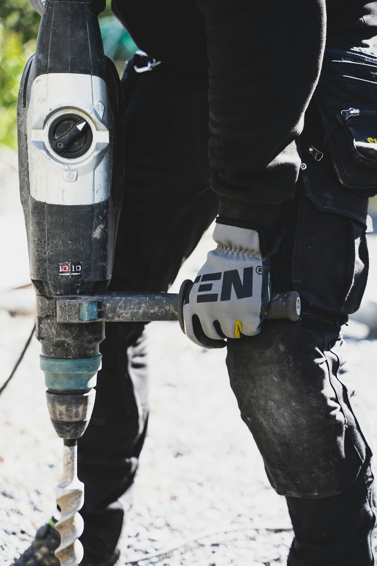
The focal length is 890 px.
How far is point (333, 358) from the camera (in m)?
1.031
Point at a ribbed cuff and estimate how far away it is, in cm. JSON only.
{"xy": [252, 217], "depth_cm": 101.9}
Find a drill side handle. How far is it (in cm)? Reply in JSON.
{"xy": [144, 306], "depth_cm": 107.0}
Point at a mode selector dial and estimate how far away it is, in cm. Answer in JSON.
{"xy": [70, 136], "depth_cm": 106.7}
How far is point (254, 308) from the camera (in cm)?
99.9
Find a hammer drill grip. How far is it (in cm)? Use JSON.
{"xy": [273, 311], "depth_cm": 99.8}
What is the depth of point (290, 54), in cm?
95.3
